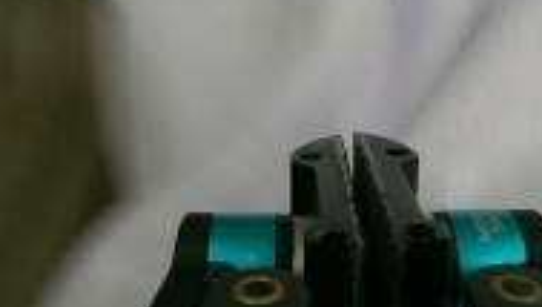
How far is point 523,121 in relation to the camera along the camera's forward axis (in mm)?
152

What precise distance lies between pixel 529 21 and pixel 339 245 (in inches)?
4.60

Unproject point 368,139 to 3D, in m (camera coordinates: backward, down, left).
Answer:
(-0.122, -0.003, -0.019)

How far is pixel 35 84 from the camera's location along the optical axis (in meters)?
0.236

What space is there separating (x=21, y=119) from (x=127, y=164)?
41 millimetres

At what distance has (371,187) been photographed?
0.097 meters

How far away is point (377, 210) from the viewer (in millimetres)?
93

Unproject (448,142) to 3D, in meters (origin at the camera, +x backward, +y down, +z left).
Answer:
(-0.153, -0.003, -0.044)

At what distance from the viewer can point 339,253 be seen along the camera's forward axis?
81 mm

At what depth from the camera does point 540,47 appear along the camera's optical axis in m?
0.163

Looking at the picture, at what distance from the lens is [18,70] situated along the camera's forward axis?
235 mm

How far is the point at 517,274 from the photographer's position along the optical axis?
73 mm

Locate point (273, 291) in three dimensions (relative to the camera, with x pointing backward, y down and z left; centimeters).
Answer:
(-7.3, 1.6, 0.0)

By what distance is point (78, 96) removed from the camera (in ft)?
0.824

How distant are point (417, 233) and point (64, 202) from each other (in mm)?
173
